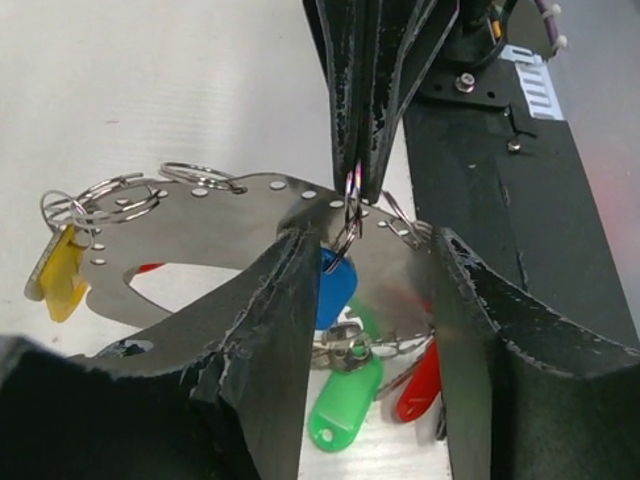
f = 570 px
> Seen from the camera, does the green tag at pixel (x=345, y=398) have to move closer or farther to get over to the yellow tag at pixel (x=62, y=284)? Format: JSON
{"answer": "closer"}
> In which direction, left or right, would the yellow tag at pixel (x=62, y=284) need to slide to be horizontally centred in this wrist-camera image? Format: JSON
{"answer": "right"}
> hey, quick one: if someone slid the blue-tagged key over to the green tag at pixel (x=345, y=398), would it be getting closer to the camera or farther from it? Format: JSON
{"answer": "farther"}
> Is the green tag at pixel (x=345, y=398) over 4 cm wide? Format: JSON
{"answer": false}
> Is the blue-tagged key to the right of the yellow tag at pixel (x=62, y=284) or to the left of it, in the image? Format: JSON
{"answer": "right"}
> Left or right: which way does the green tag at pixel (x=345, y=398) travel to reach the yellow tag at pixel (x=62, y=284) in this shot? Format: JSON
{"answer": "left"}
